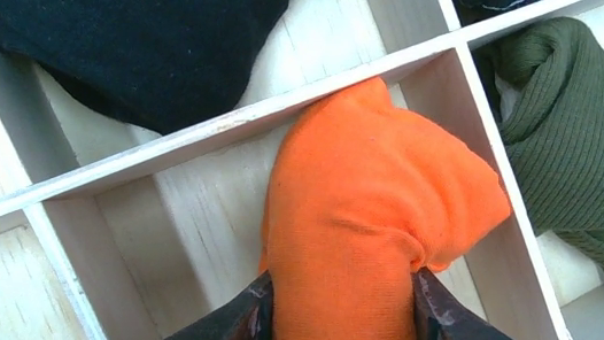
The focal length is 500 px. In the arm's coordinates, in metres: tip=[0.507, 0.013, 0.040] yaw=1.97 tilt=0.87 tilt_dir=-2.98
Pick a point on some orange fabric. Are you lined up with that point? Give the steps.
Orange fabric: pixel (387, 198)
Spot straight below the gripper: (343, 261)
Gap right in the picture: about 0.001 m
Gap up in the picture: about 0.020 m
Picture right, in the arm's axes = (cos(yaw), sin(yaw)) = (cos(1.97), sin(1.97)) = (-0.389, 0.921)
Picture up, in the arm's axes = (-sin(yaw), cos(yaw)) = (-0.921, -0.389)
Move = gap right * picture right + gap up * picture up = 0.001 * (-0.389, 0.921) + 0.020 * (-0.921, -0.389) = (-0.019, -0.007) m
New position = tip + move = (0.507, 0.013) + (-0.019, -0.007) = (0.488, 0.006) m
Length of the move = sqrt((-0.019)^2 + (-0.007)^2) = 0.02025 m
Lined up (within 0.02 m)? 0.02025 >= 0.02, so no
